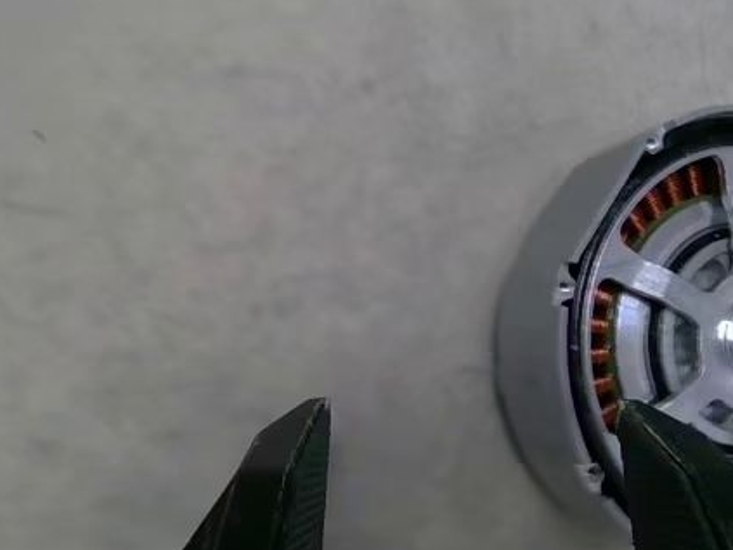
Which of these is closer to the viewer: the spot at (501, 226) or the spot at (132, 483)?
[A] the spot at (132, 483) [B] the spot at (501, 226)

A

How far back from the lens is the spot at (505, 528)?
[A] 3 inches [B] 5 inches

B

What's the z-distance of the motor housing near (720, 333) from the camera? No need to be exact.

5 inches

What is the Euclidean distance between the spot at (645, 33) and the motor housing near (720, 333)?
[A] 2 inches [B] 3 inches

B

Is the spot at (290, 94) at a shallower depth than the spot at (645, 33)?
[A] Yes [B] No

A

